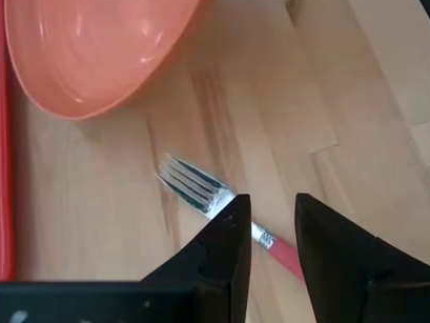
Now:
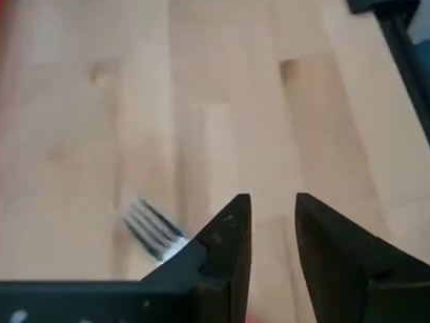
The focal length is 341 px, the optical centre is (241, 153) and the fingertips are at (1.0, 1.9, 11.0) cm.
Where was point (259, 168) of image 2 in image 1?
[281, 111]
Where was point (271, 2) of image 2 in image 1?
out of view
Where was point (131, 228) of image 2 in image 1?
[173, 187]
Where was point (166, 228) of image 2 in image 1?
[205, 182]
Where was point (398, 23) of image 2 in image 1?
out of view
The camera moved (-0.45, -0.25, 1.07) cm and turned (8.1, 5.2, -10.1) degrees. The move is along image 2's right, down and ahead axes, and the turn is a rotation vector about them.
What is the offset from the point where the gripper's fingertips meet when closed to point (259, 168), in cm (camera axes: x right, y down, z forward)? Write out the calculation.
Match in image 1: (281, 111)
Lens distortion: small
Without the rotation = (281, 111) rotated by (-8.1, -5.2, 10.1) degrees = (252, 164)
Shift in x = 252 − 259 = -7 px, too small to triangulate
Depth by eye ≈ 24.8 cm
Right of the camera = (x − centre x) × depth ÷ focal length = (259 − 241) × 24.8 ÷ 341 = 1.3 cm
Down from the camera = (y − centre y) × depth ÷ focal length = (168 − 153) × 24.8 ÷ 341 = 1.1 cm
From the fingertips = (right, down, depth) − fingertips = (1.3, 1.1, 24.8) − (1.0, 1.9, 11.0) = (0.3, -0.8, 13.8) cm
Between the fingers? no
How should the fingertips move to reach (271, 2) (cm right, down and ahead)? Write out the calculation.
Match in image 1: out of view, so can't triangulate
Depth by eye ≈ 31.6 cm
Right of the camera = (x − centre x) × depth ÷ focal length = (271 − 241) × 31.6 ÷ 341 = 2.8 cm
Down from the camera = (y − centre y) × depth ÷ focal length = (2 − 153) × 31.6 ÷ 341 = -14.0 cm
From the fingertips = (right, down, depth) − fingertips = (2.8, -14.0, 31.6) − (1.0, 1.9, 11.0) = (1.8, -15.9, 20.6) cm
Between the fingers? no
